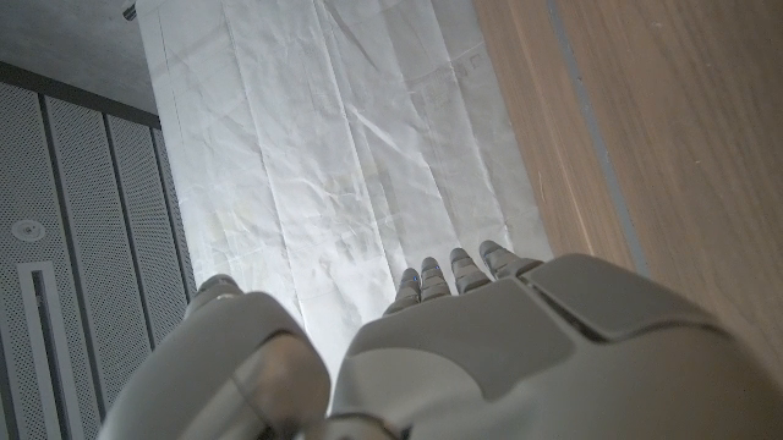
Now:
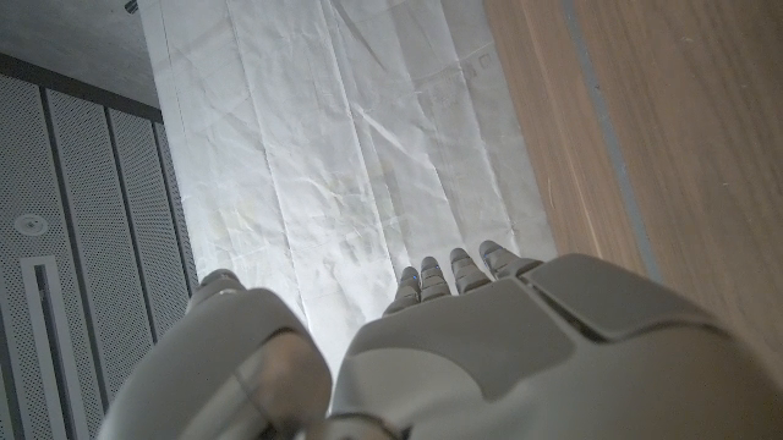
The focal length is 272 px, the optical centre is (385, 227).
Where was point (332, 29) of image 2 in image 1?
[326, 33]
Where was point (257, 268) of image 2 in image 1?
[253, 269]
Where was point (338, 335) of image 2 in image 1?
[335, 335]
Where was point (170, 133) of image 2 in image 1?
[167, 137]
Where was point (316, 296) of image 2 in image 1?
[312, 295]
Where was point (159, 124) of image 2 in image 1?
[157, 129]
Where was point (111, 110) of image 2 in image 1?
[110, 117]
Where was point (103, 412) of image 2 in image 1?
[100, 422]
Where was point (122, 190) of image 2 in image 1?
[120, 195]
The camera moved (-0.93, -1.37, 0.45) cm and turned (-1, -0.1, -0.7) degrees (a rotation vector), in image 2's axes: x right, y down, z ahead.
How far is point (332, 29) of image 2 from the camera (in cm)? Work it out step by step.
Same point in image 1: (326, 33)
Lens distortion: small, but non-square pixels can throw off triangulation
Depth by eye ≈ 63.1 cm
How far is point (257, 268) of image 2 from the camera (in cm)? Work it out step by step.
Same point in image 1: (253, 269)
Lens distortion: small
Corrected for the turn = (253, 269) rotated by (1, 0.1, 0.7) degrees = (253, 263)
Shift in y = 263 - 268 = -5 px, too small to triangulate
Depth by eye ≈ 67.7 cm
